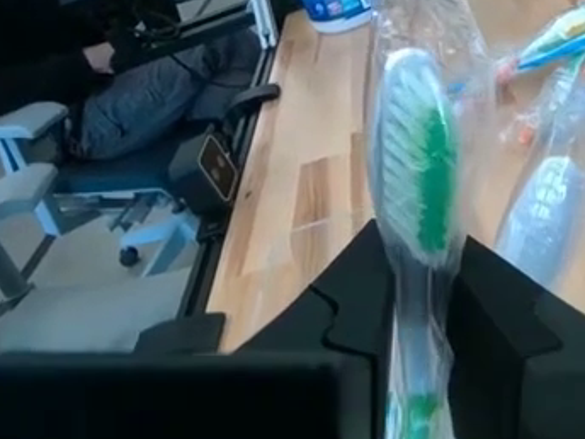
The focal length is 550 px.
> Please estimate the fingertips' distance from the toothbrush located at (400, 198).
2.3 centimetres
